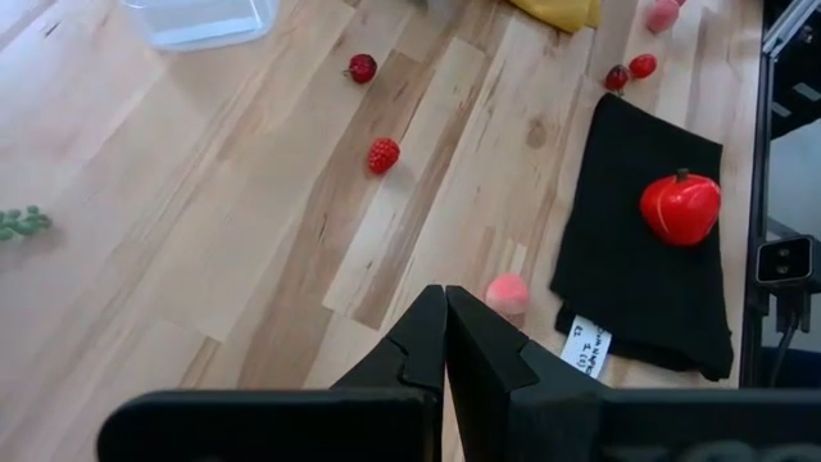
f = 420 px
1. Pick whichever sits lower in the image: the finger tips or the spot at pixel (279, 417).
the spot at pixel (279, 417)
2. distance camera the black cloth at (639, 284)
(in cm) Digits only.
35.4
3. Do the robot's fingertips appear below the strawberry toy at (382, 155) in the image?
yes
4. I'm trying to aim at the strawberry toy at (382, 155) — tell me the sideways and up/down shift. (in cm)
3.4 left; 0.4 up
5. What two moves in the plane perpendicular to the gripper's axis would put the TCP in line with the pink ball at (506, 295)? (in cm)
5.7 right; 9.0 down
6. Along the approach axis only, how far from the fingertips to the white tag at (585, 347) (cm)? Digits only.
18.3
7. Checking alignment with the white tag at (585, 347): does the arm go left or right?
right
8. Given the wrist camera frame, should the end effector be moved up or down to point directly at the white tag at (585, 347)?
down
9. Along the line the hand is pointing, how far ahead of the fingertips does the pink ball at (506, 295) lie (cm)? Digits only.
17.4
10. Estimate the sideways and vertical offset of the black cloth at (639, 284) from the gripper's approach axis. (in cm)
18.3 right; 10.5 down
